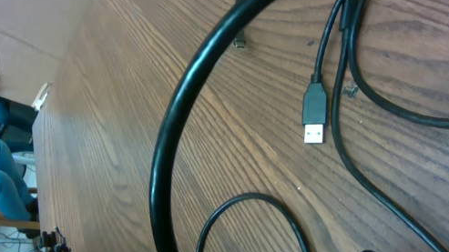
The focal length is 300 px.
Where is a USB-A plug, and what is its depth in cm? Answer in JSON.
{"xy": [315, 105], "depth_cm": 20.3}
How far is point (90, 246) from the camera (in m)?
0.399
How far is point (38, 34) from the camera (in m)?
0.673
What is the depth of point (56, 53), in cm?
71.4
